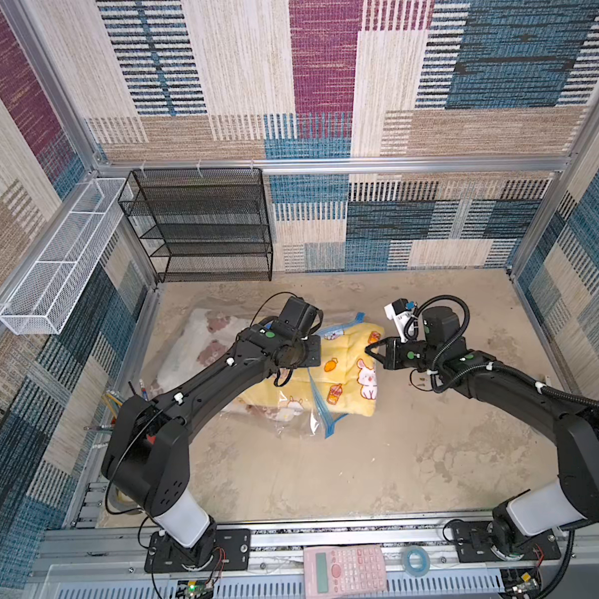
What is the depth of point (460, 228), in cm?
115.0
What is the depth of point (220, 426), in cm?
91.7
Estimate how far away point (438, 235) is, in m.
1.169
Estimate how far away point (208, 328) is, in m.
1.047
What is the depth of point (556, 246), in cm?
105.4
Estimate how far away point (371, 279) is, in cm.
121.3
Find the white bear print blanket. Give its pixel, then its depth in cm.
(207, 331), 104.4 cm
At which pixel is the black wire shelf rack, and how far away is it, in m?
(210, 223), 1.119 m
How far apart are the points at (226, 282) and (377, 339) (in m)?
0.582
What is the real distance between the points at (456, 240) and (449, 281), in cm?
12.9
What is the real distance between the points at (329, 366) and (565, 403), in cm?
48.3
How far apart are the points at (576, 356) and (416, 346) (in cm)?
52.8
